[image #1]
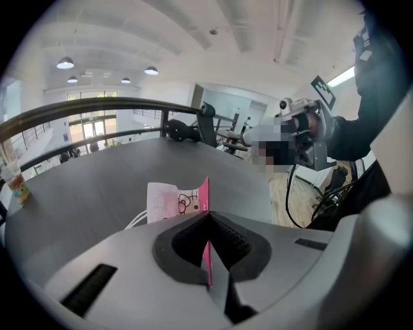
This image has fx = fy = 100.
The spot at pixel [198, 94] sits 463 cm from the camera.
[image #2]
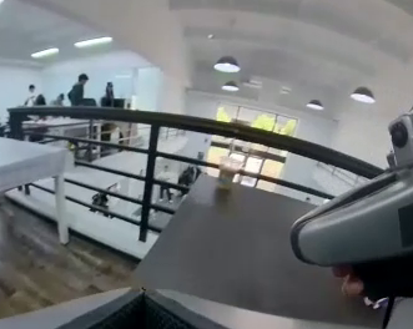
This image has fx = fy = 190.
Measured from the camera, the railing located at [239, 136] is 102 cm away.
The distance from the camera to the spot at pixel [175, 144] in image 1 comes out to 64 cm.
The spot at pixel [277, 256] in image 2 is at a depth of 45 cm.
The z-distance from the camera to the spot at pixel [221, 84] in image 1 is 331 cm.
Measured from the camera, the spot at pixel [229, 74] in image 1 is 296 cm away.
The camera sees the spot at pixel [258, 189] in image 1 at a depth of 41 cm.
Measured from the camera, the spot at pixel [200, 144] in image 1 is 76 cm away.
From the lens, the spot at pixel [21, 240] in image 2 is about 92 cm away.
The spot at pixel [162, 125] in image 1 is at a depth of 78 cm.
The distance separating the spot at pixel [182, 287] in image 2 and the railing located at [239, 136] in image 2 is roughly 85 cm.
